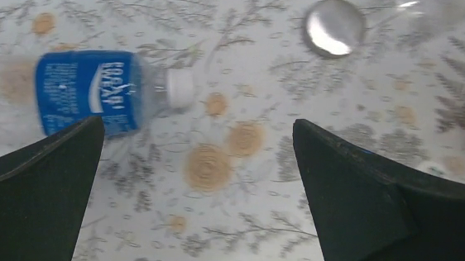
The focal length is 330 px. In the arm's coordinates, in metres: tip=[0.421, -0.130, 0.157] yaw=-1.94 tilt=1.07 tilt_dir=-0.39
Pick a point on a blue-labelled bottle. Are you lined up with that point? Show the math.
Blue-labelled bottle: at (2, 100)
Where the gripper would land, going straight down: (192, 137)
Gap right in the picture ≈ -0.170 m
Gap up in the picture ≈ 0.031 m
Picture right, in the arm's axes = (cos(yaw), sin(yaw)) = (cos(-1.94), sin(-1.94)) = (-0.361, -0.933)
Picture up, in the arm's axes = (-sin(yaw), cos(yaw)) = (0.933, -0.361)
Move = gap right · picture right + gap up · picture up = -0.170 · (-0.361, -0.933) + 0.031 · (0.933, -0.361) = (0.090, 0.147) m
New position = tip + move = (0.421, -0.130) + (0.090, 0.147) = (0.511, 0.017) m
Length of the move = √(0.090² + 0.147²) = 0.172 m
Lined up (within 0.02 m)? 0.172 ≥ 0.02, so no
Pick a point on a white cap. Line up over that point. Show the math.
White cap: at (179, 87)
Where the gripper would land, going straight down: (192, 137)
Gap right in the picture ≈ -0.010 m
Gap up in the picture ≈ 0.035 m
Picture right, in the arm's axes = (cos(yaw), sin(yaw)) = (cos(-1.94), sin(-1.94)) = (-0.361, -0.933)
Picture up, in the arm's axes = (-sin(yaw), cos(yaw)) = (0.933, -0.361)
Move = gap right · picture right + gap up · picture up = -0.010 · (-0.361, -0.933) + 0.035 · (0.933, -0.361) = (0.036, -0.003) m
New position = tip + move = (0.421, -0.130) + (0.036, -0.003) = (0.457, -0.133) m
Length of the move = √(0.036² + (-0.003)²) = 0.036 m
Already lined up (within 0.02 m)? 0.036 ≥ 0.02, so no
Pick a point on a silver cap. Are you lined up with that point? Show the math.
Silver cap: at (334, 26)
Where the gripper would land, going straight down: (192, 137)
Gap right in the picture ≈ 0.124 m
Gap up in the picture ≈ 0.097 m
Picture right, in the arm's axes = (cos(yaw), sin(yaw)) = (cos(-1.94), sin(-1.94)) = (-0.361, -0.933)
Picture up, in the arm's axes = (-sin(yaw), cos(yaw)) = (0.933, -0.361)
Move = gap right · picture right + gap up · picture up = 0.124 · (-0.361, -0.933) + 0.097 · (0.933, -0.361) = (0.046, -0.151) m
New position = tip + move = (0.421, -0.130) + (0.046, -0.151) = (0.467, -0.281) m
Length of the move = √(0.046² + (-0.151)²) = 0.158 m
Lined up (within 0.02 m)? 0.158 ≥ 0.02, so no
